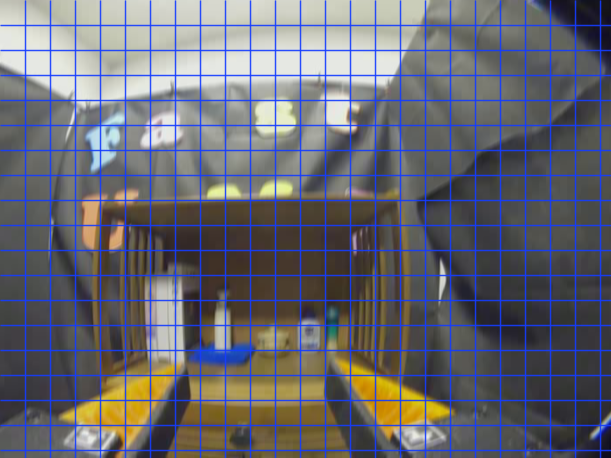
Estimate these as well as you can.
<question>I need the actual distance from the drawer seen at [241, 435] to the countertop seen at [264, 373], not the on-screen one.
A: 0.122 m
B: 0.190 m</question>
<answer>B</answer>
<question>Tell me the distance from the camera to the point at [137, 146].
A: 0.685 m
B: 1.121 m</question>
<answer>B</answer>
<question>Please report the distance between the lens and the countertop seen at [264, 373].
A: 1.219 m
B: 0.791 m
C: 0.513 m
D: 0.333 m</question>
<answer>C</answer>
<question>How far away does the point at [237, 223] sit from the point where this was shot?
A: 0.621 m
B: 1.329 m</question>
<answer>A</answer>
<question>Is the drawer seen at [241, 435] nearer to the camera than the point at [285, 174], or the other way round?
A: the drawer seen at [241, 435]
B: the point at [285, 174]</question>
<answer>A</answer>
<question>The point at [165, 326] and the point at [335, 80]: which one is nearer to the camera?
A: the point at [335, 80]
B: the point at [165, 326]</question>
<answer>B</answer>
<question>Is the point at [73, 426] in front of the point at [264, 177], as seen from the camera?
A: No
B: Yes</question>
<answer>B</answer>
